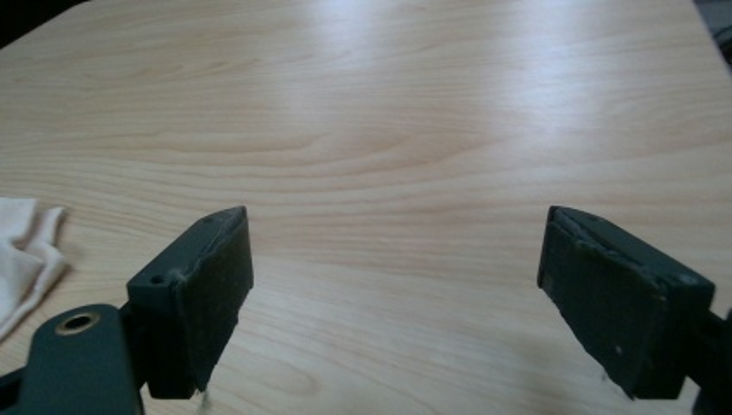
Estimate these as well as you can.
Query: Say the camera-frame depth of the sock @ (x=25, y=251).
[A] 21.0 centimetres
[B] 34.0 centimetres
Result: A
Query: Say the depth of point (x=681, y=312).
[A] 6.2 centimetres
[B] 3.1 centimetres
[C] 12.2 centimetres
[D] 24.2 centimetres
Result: A
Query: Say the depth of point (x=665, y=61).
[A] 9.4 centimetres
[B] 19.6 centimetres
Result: B
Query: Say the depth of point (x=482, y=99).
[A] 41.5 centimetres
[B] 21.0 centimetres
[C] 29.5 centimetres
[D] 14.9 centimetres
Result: B
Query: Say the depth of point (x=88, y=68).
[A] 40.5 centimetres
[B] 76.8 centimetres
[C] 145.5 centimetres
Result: A
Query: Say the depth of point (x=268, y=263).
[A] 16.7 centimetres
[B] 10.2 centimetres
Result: A
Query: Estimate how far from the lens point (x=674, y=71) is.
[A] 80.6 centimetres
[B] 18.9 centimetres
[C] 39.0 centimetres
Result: B
